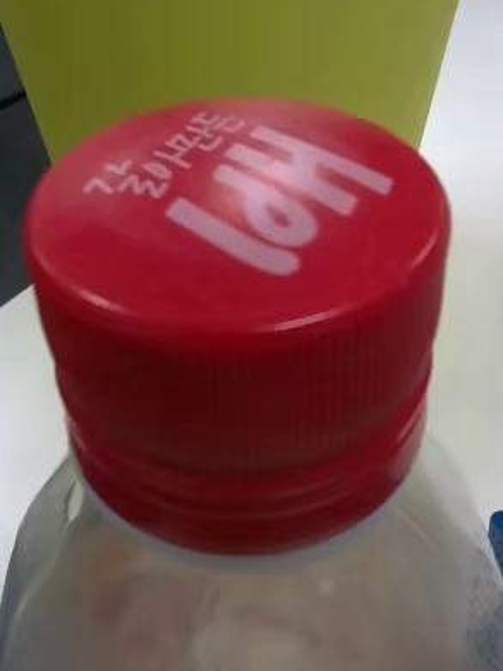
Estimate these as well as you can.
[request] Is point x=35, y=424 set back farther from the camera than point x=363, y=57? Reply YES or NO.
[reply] YES
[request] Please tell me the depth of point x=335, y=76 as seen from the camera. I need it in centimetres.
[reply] 22.1 centimetres
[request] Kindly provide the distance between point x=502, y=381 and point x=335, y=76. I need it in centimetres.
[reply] 17.0 centimetres
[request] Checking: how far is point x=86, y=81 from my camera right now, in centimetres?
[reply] 23.1 centimetres
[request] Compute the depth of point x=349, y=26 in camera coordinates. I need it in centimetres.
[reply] 21.0 centimetres
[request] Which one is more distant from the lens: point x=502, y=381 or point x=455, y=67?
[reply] point x=455, y=67
